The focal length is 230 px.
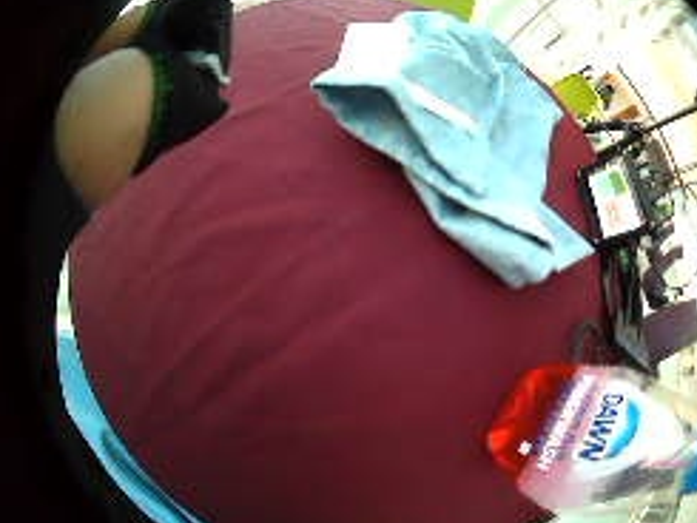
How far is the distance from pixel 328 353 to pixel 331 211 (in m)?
0.084

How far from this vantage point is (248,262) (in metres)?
0.131

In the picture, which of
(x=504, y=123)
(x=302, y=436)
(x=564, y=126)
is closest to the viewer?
(x=302, y=436)

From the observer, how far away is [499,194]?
15.0cm

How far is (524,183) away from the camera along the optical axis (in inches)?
6.69

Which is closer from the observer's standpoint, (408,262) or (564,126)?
(408,262)

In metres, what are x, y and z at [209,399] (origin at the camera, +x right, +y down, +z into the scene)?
(-0.087, 0.080, 0.108)

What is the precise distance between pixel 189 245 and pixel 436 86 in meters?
0.231

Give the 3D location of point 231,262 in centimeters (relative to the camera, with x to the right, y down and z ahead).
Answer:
(-7.0, 0.1, 12.9)

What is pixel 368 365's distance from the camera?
0.409 feet

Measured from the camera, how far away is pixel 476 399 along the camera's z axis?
124 millimetres

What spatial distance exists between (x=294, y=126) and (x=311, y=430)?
0.204 m

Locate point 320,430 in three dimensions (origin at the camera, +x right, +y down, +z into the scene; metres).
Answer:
(-0.020, 0.097, 0.112)

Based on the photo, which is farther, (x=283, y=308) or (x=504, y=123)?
(x=504, y=123)

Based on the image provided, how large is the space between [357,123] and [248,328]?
139mm

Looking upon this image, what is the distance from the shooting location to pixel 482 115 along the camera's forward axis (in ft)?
0.545

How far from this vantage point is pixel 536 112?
0.205 metres

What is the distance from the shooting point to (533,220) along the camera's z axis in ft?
0.450

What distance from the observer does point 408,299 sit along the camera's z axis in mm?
136

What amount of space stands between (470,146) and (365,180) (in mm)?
89

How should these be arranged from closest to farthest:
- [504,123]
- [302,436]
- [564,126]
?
[302,436], [504,123], [564,126]

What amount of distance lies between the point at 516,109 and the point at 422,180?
0.226 metres
